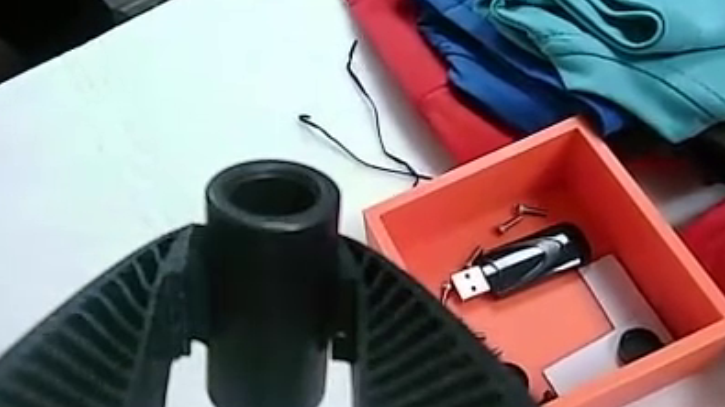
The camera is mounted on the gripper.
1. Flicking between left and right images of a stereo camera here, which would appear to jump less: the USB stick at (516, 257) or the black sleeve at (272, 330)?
the USB stick
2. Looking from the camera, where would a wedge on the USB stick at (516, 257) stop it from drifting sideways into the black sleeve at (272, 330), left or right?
left
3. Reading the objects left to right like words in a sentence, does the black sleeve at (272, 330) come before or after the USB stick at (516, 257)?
before
